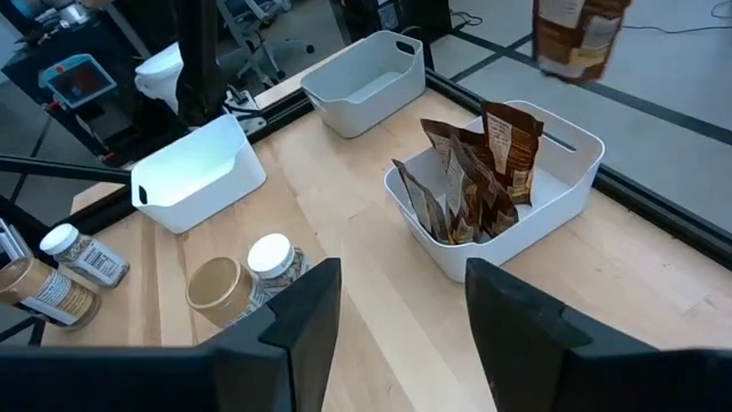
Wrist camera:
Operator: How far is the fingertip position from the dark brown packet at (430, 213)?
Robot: 24.7 cm
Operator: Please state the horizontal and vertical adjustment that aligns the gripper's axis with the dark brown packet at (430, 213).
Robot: 4.9 cm to the right / 7.3 cm down
